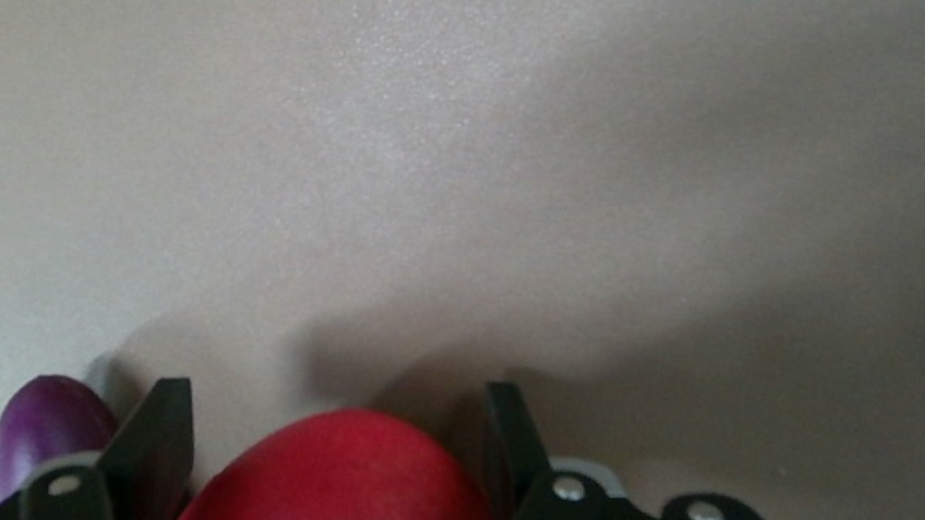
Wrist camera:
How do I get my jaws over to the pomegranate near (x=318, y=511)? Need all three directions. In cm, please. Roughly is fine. 0 to the left; 0 down; 3 back
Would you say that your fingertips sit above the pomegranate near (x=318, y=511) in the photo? yes
